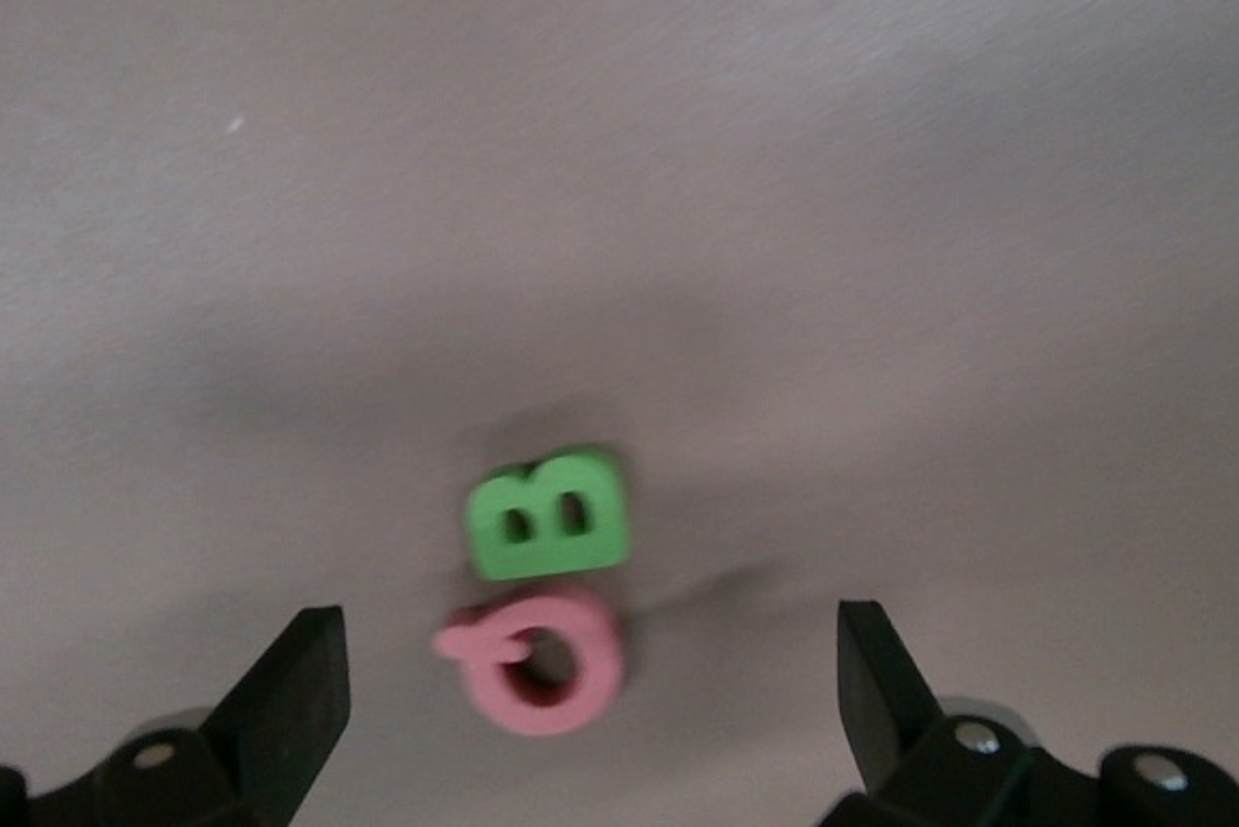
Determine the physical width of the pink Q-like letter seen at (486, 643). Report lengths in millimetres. 34
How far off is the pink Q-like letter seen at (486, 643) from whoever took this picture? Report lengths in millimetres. 175
